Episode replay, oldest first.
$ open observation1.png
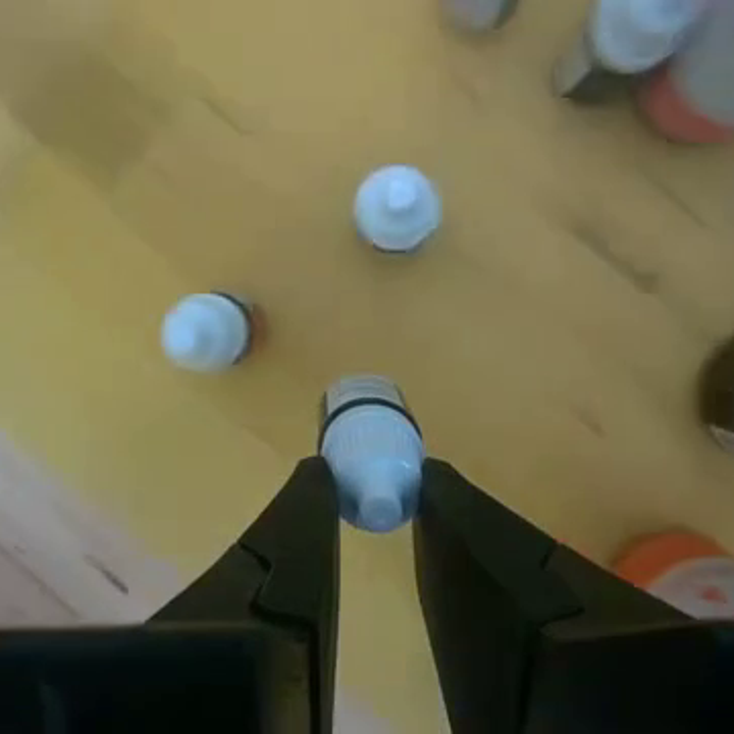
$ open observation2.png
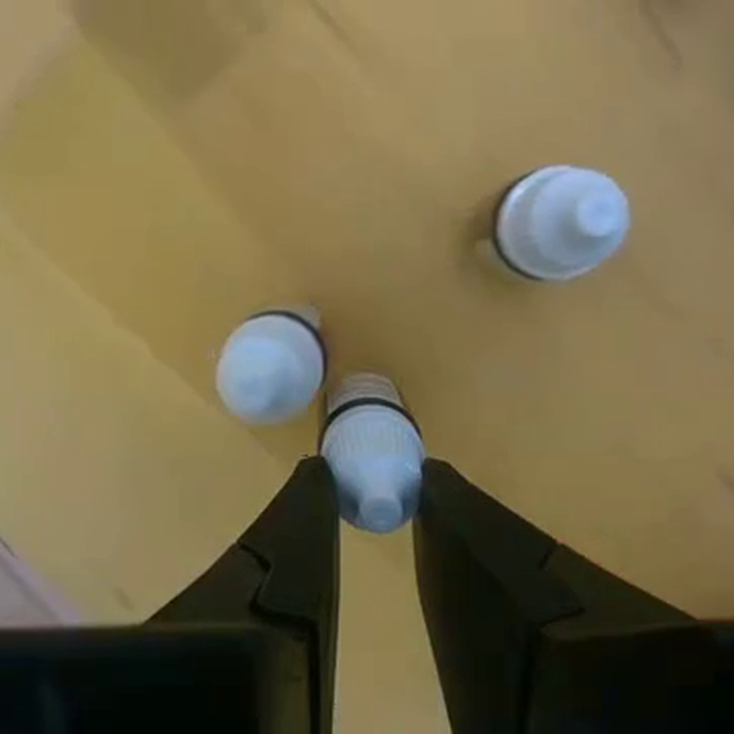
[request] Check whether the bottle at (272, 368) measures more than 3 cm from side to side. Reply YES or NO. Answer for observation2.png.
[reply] NO.
